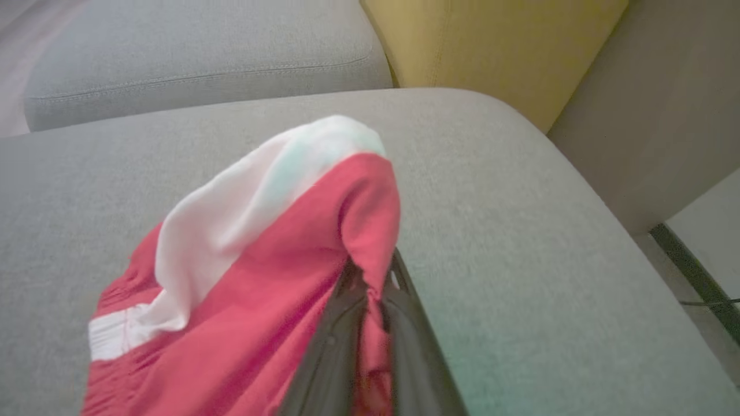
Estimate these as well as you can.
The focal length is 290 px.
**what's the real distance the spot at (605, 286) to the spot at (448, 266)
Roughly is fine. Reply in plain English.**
Measured point to point, the spot at (605, 286) and the spot at (448, 266) are 11 centimetres apart.

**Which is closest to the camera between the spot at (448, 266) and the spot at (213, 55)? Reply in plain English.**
In this photo, of the spot at (448, 266) and the spot at (213, 55), the one closer to the camera is the spot at (448, 266).

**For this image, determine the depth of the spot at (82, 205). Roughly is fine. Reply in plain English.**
The spot at (82, 205) lies at roughly 19 centimetres from the camera.

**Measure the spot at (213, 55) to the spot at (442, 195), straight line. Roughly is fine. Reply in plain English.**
The segment joining the spot at (213, 55) and the spot at (442, 195) has a length of 39 centimetres.

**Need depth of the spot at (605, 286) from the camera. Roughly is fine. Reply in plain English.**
As far as I can tell, the spot at (605, 286) is 19 centimetres from the camera.

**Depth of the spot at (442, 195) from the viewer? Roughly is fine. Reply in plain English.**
Measured from the camera, the spot at (442, 195) is 22 centimetres away.

